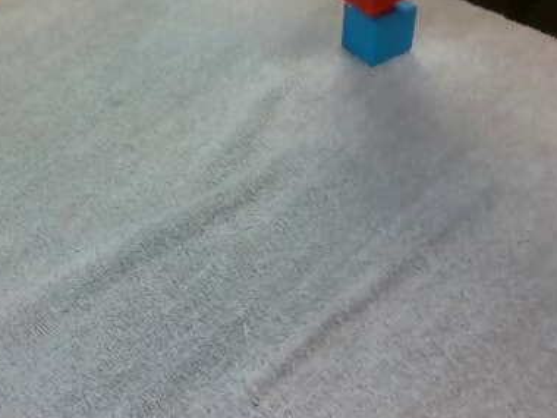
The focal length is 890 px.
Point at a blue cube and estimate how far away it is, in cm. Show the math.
Position in the image: (375, 38)
Endpoints: (344, 36), (414, 30)
Span in the image = √((414 − 344)² + (36 − 30)²) = 70 px
Real span ≈ 5.3 cm
Depth = focal length × real span / span in the image = 890 × 5.3 / 70 = 67.4 cm
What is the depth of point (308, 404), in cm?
48.2
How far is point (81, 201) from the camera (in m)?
0.60
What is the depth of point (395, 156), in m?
0.62
